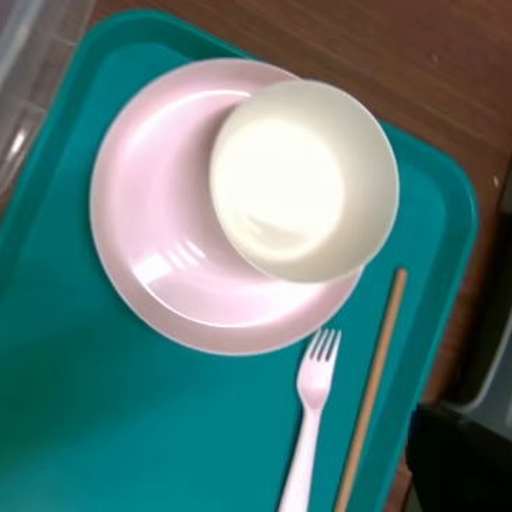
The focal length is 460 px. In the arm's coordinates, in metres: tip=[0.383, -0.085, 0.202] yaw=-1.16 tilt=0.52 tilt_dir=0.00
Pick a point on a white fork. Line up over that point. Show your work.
White fork: pixel (317, 367)
Going straight down, the gripper lands at: (116, 315)
Error right in the image ≈ 0.136 m
Error up in the image ≈ -0.036 m
Image right, in the arm's axes = (cos(yaw), sin(yaw)) = (cos(-1.16), sin(-1.16)) = (0.399, -0.917)
Image up, in the arm's axes = (-sin(yaw), cos(yaw)) = (0.917, 0.399)
Move = error right × image right + error up × image up = 0.136 × (0.399, -0.917) + (-0.036) × (0.917, 0.399) = (0.021, -0.139) m
Target = tip + move = (0.383, -0.085) + (0.021, -0.139) = (0.404, -0.224) m
Length of the move = √(0.021² + (-0.139)²) = 0.141 m
Already lined up (within 0.02 m)? 0.141 ≥ 0.02, so no
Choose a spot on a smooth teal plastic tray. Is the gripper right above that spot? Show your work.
Smooth teal plastic tray: pixel (130, 424)
Going straight down, the gripper lands at: (116, 315)
Error right in the image ≈ 0.009 m
Error up in the image ≈ -0.069 m
Image right, in the arm's axes = (cos(yaw), sin(yaw)) = (cos(-1.16), sin(-1.16)) = (0.399, -0.917)
Image up, in the arm's axes = (-sin(yaw), cos(yaw)) = (0.917, 0.399)
Move = error right × image right + error up × image up = 0.009 × (0.399, -0.917) + (-0.069) × (0.917, 0.399) = (-0.060, -0.036) m
Target = tip + move = (0.383, -0.085) + (-0.060, -0.036) = (0.323, -0.121) m
Length of the move = √((-0.060)² + (-0.036)²) = 0.070 m
Lined up (within 0.02 m)? 0.070 ≥ 0.02, so no
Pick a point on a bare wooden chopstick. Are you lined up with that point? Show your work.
Bare wooden chopstick: pixel (354, 452)
Going straight down, the gripper lands at: (116, 315)
Error right in the image ≈ 0.166 m
Error up in the image ≈ -0.098 m
Image right, in the arm's axes = (cos(yaw), sin(yaw)) = (cos(-1.16), sin(-1.16)) = (0.399, -0.917)
Image up, in the arm's axes = (-sin(yaw), cos(yaw)) = (0.917, 0.399)
Move = error right × image right + error up × image up = 0.166 × (0.399, -0.917) + (-0.098) × (0.917, 0.399) = (-0.024, -0.191) m
Target = tip + move = (0.383, -0.085) + (-0.024, -0.191) = (0.359, -0.276) m
Length of the move = √((-0.024)² + (-0.191)²) = 0.193 m
Lined up (within 0.02 m)? 0.193 ≥ 0.02, so no
